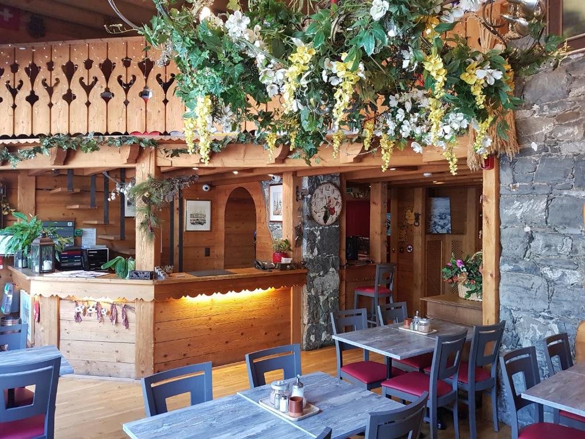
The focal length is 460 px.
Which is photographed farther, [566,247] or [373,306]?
[373,306]

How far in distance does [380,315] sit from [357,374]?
2.74ft

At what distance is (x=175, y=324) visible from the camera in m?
5.19

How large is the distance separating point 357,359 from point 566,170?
3.42 metres

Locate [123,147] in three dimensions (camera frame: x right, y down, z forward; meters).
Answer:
(-1.86, -0.79, 5.07)

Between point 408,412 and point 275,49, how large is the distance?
63.6 inches

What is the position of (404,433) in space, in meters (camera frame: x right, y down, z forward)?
(0.50, 0.95, 2.05)

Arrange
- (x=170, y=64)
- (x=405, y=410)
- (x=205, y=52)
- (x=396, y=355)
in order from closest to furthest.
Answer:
(x=205, y=52) → (x=405, y=410) → (x=396, y=355) → (x=170, y=64)

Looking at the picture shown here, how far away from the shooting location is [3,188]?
22.0ft

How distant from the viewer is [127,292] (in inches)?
195

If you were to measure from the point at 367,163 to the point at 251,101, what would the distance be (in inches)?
54.5

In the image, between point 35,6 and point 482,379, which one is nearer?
point 482,379

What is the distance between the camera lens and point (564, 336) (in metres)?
3.27

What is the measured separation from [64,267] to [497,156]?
5.43 m

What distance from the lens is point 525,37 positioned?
145 inches

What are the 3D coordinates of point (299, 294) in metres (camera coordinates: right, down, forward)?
(0.09, 1.01, 6.26)

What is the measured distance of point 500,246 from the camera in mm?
3984

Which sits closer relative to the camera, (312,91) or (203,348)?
(312,91)

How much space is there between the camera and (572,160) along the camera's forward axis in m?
3.54

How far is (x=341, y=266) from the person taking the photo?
6.73m

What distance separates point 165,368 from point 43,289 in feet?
5.25

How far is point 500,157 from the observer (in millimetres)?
3961

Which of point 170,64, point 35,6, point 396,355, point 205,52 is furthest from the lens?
point 35,6
